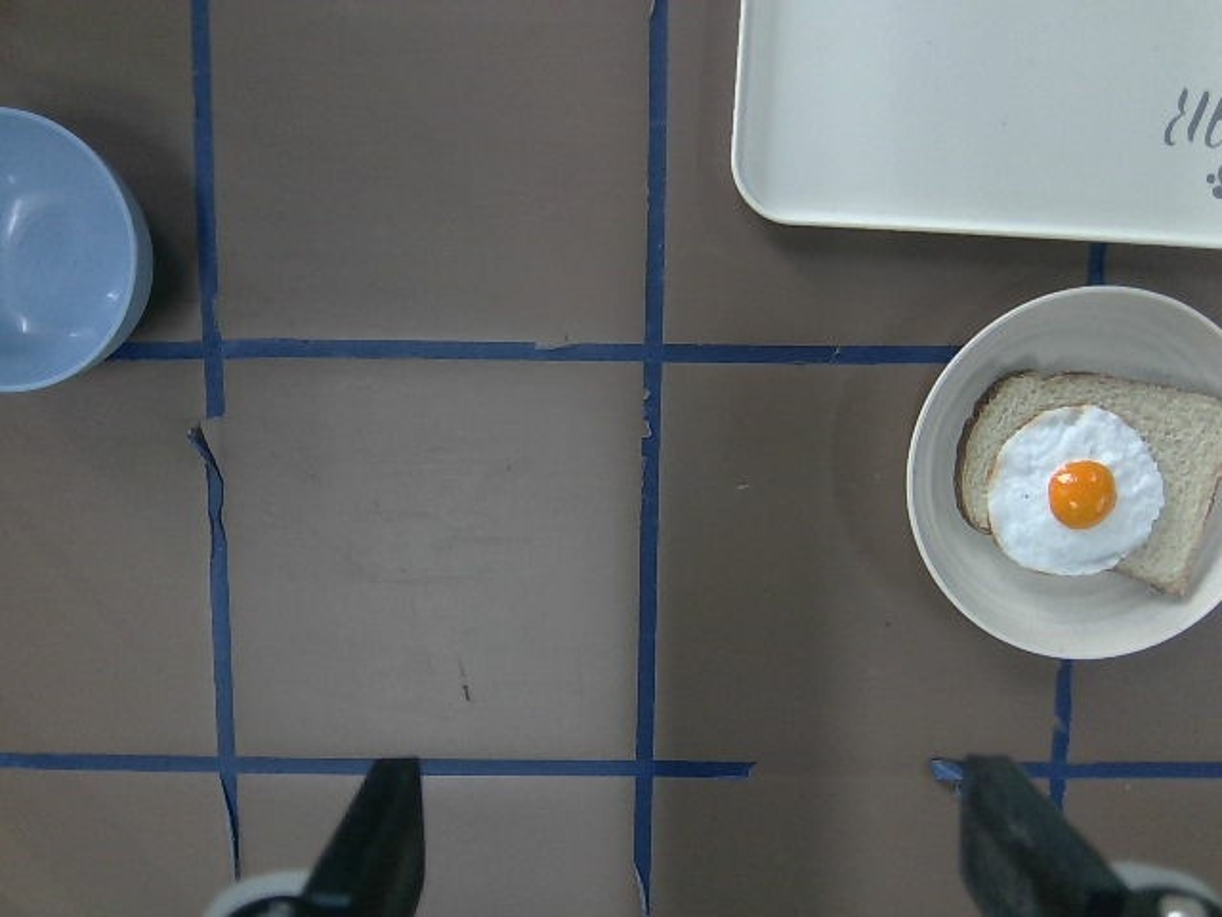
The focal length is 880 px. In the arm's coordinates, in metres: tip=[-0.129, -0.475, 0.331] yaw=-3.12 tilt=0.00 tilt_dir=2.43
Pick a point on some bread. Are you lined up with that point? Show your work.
Bread: pixel (1177, 421)
Spot straight below the gripper: (637, 498)
Offset right in the picture ≈ 0.289 m
Offset up in the picture ≈ 0.043 m
Picture right, in the arm's axes = (cos(yaw), sin(yaw)) = (cos(-3.12), sin(-3.12)) = (-1.000, -0.022)
Picture up, in the arm's axes = (-sin(yaw), cos(yaw)) = (0.022, -1.000)
Move = offset right * picture right + offset up * picture up = 0.289 * (-1.000, -0.022) + 0.043 * (0.022, -1.000) = (-0.288, -0.049) m
Target = tip + move = (-0.129, -0.475) + (-0.288, -0.049) = (-0.417, -0.524) m
Distance to move = sqrt((-0.288)^2 + (-0.049)^2) = 0.292 m
Lined up (within 0.02 m)? 0.292 >= 0.02, so no
